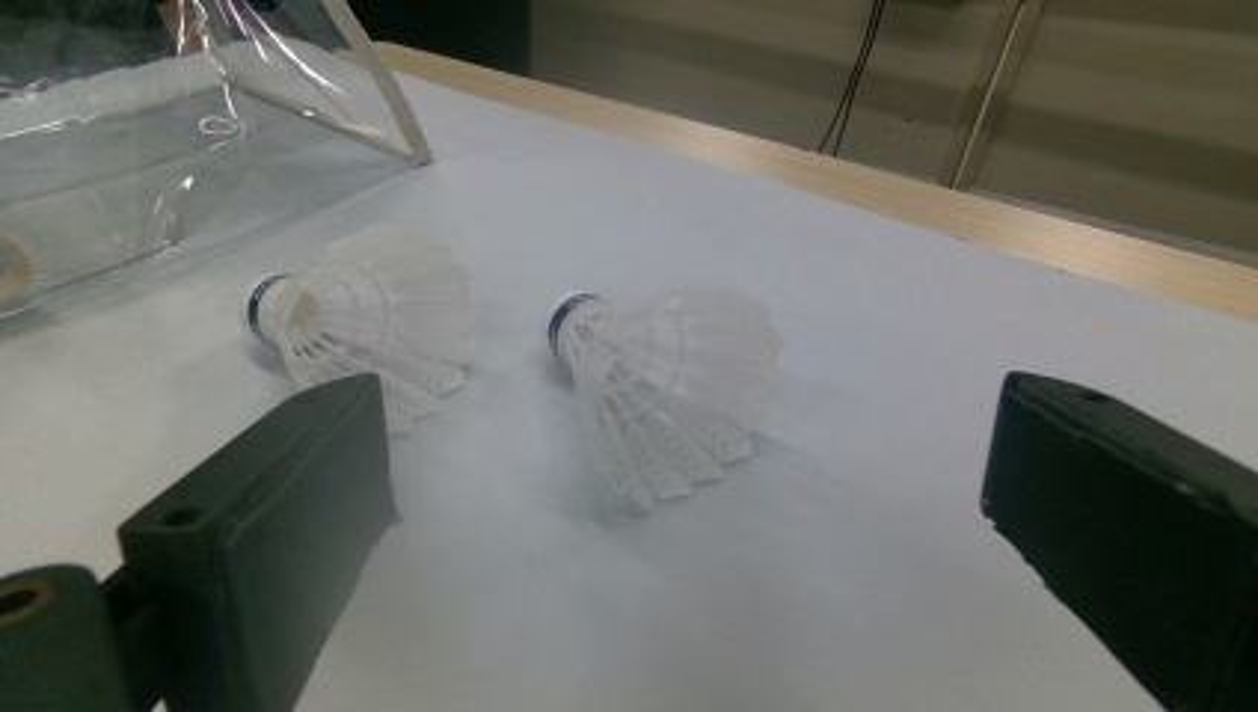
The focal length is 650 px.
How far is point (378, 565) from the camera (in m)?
0.165
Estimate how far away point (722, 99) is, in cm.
152.0
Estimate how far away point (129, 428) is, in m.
0.199
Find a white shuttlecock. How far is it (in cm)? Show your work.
Location: (372, 312)
Endpoints: (302, 384), (450, 256)
Apparent size = sqrt((450 - 302)^2 + (384 - 256)^2) = 196 px
Real size: about 6.6 cm
Distance from the camera = focal length * real size / apparent size = 650 * 6.6 / 196 = 21.9 cm
